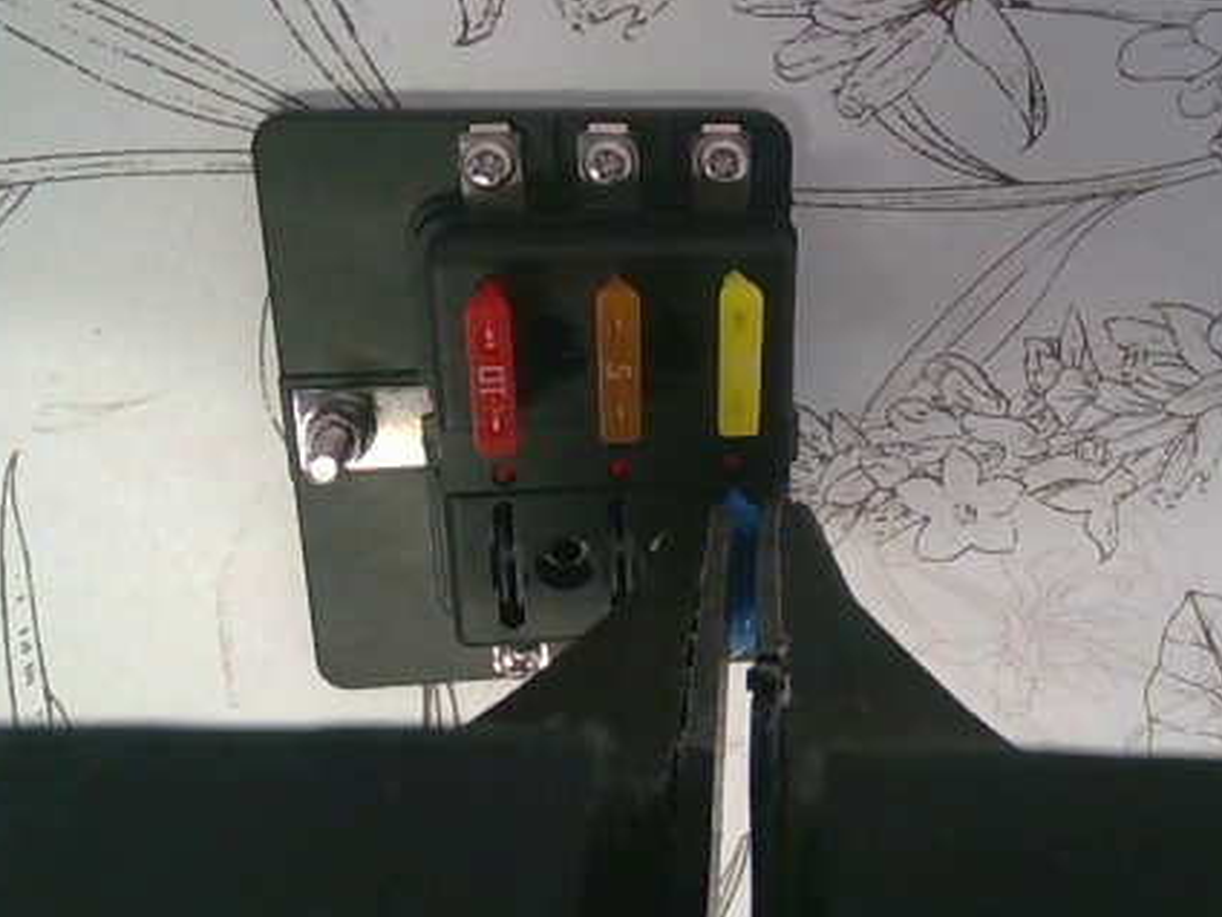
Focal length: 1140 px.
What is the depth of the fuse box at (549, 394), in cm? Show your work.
Actual span ≈ 7.1 cm
Endpoints: (282, 400), (792, 390)
Span in the image = √((792 − 282)² + (400 − 390)²) = 510 px
Distance from the camera = focal length × actual span / span in the image = 1140 × 7.1 / 510 = 15.9 cm
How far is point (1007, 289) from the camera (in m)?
0.172
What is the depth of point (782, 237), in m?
0.152
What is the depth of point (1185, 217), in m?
0.173
